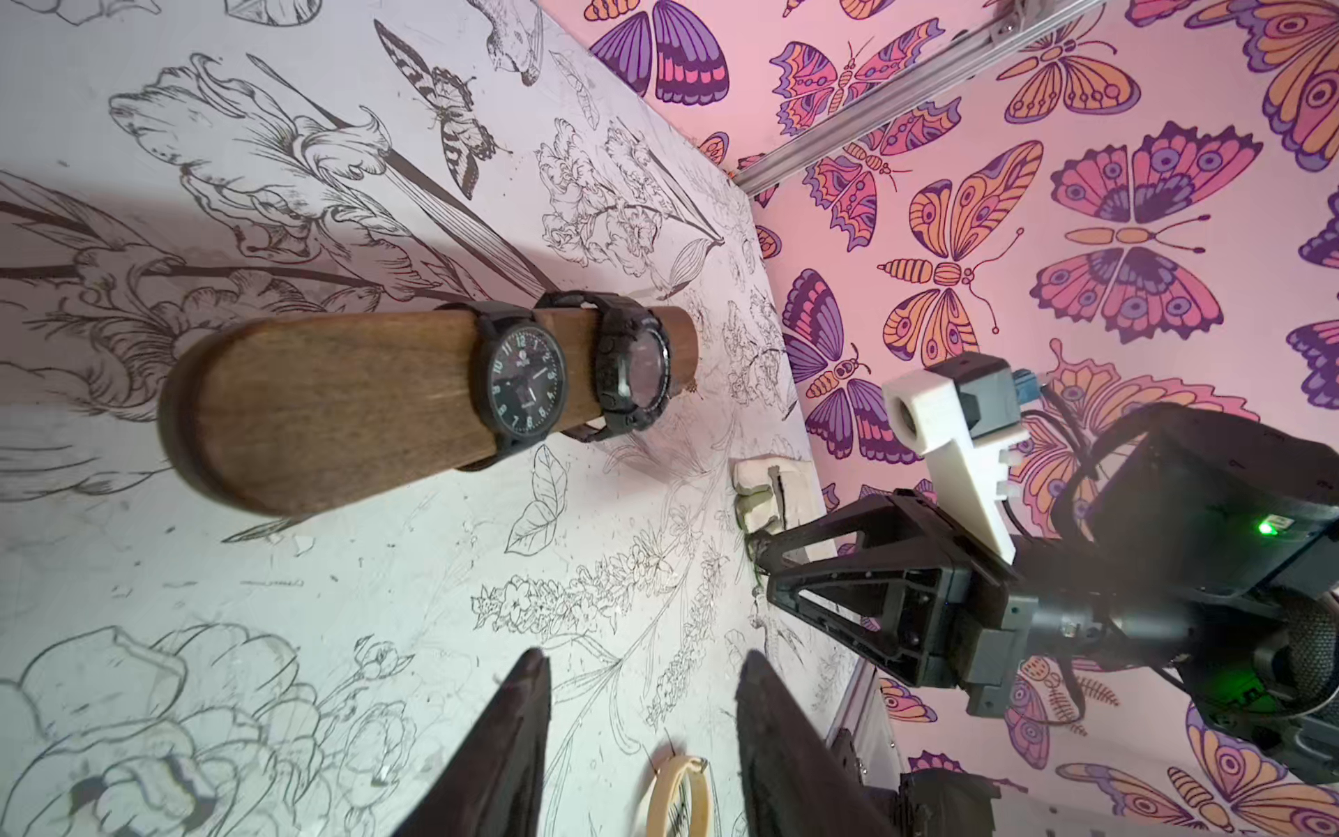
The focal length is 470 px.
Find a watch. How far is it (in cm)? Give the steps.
Location: (634, 341)
Opposite edges: (595, 292), (627, 431)
Size in the image = sqrt((627 - 595)^2 + (431 - 292)^2) = 143 px
Real size: about 6.3 cm
Distance from the camera = focal length * real size / size in the image = 470 * 6.3 / 143 = 20.7 cm
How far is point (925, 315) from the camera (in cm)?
68.4
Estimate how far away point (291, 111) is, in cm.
21.5
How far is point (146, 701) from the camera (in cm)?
14.0
